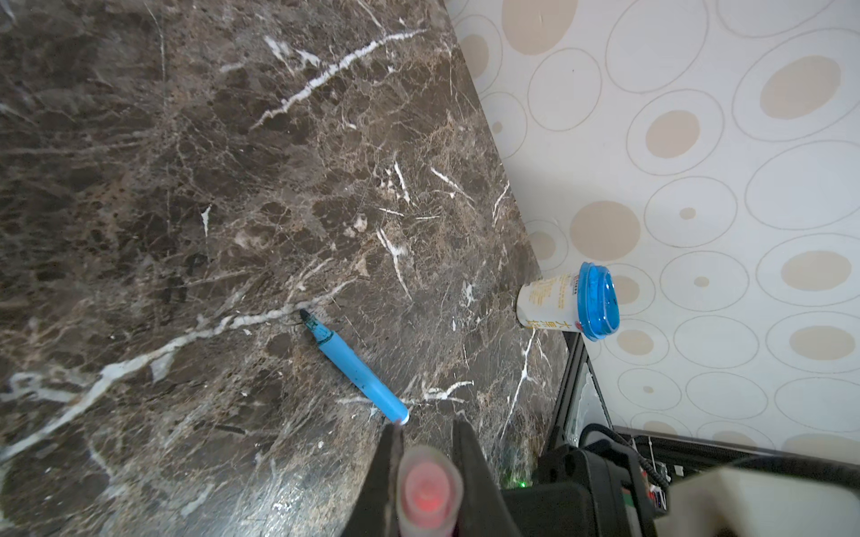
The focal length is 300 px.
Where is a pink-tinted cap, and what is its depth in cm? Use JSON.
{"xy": [428, 483], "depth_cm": 6.9}
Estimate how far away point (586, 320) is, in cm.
36.4
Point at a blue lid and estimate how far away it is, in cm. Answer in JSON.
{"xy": [595, 293], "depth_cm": 36.7}
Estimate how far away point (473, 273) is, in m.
0.374
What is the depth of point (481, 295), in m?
0.379
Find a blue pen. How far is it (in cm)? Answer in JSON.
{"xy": [336, 349], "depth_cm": 21.2}
